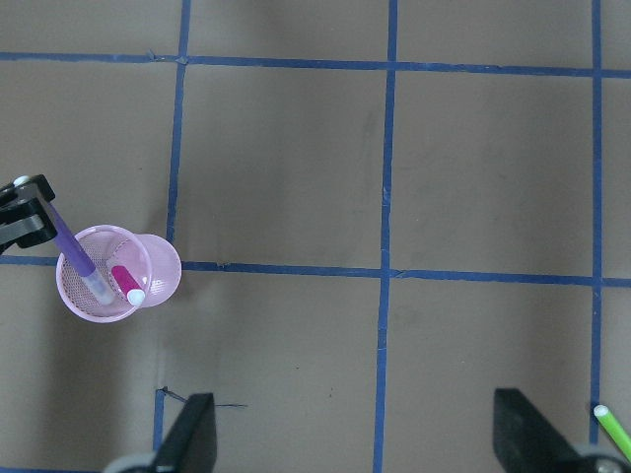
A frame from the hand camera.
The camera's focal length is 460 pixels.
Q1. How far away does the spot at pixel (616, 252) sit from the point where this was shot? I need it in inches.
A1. 20 inches

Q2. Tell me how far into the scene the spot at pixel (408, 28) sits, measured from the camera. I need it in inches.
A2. 21 inches

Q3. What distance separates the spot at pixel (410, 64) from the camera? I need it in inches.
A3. 21 inches

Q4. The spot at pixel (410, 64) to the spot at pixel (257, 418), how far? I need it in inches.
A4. 17 inches

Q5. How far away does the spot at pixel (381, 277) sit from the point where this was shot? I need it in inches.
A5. 21 inches

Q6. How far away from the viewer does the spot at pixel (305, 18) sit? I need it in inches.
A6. 21 inches

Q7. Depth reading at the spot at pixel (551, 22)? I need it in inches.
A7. 21 inches

